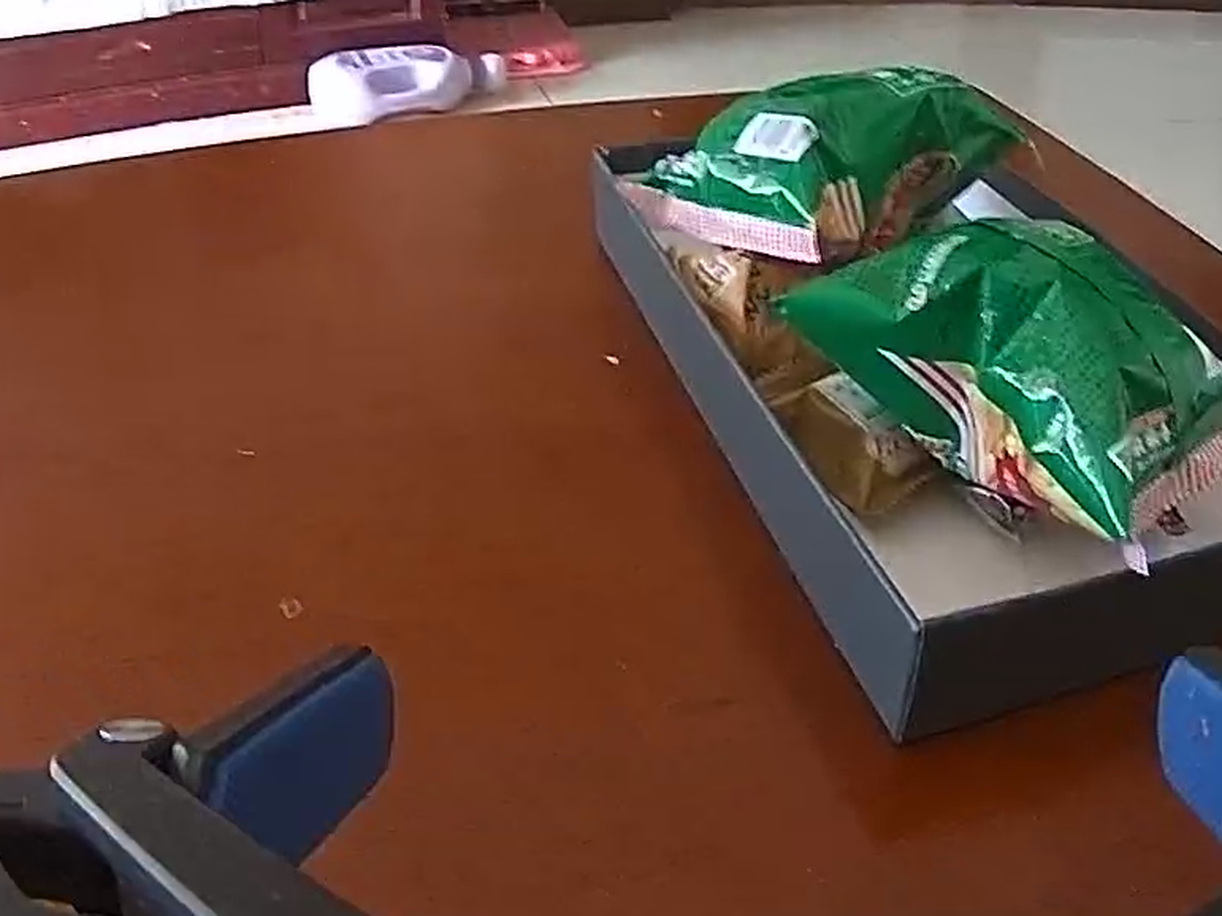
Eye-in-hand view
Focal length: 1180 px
<question>Sweeping your eyes across from the right edge, would the grey box at <953, 622> be seen after or before the midpoint?</question>
<answer>Before</answer>
<question>Placing a thin print of this photo face up on a lightbox and looking down, which side would the green bag at <1005, 343> appear on: left or right?</question>
<answer>Right</answer>
